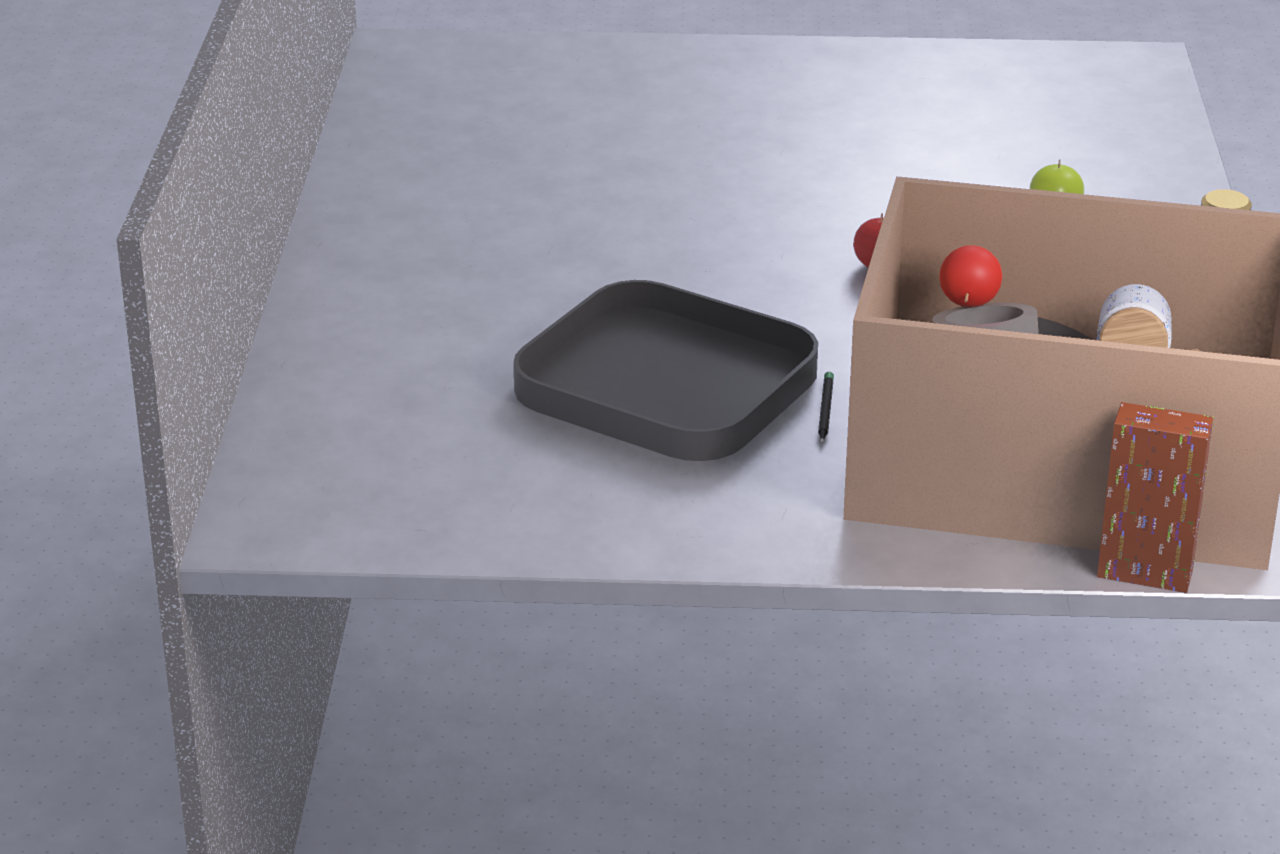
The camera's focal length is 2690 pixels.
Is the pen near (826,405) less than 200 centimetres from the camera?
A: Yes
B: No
B
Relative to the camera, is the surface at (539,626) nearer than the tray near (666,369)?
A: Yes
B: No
B
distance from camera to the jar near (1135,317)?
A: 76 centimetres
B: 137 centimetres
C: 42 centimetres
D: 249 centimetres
D
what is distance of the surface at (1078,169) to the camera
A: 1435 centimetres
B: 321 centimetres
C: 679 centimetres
B
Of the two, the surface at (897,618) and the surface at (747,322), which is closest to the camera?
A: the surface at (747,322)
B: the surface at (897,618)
A
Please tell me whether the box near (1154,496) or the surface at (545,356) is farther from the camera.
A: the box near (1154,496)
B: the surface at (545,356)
B
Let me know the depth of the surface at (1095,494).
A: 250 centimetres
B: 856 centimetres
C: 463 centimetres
A
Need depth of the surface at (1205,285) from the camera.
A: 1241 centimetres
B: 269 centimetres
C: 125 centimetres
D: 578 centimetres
B
